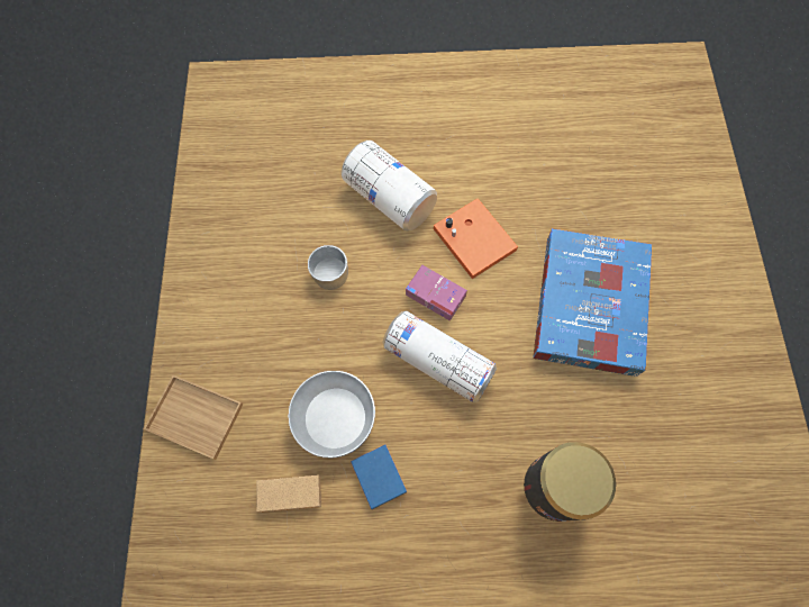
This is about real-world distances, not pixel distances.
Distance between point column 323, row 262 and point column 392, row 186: 13.7 centimetres
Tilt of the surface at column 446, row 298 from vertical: 90°
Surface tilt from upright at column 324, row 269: 89°
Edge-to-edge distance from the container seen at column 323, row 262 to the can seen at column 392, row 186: 7.8 centimetres
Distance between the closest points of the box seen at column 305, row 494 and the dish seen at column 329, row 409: 2.2 centimetres
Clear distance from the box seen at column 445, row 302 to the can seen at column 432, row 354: 2.7 centimetres
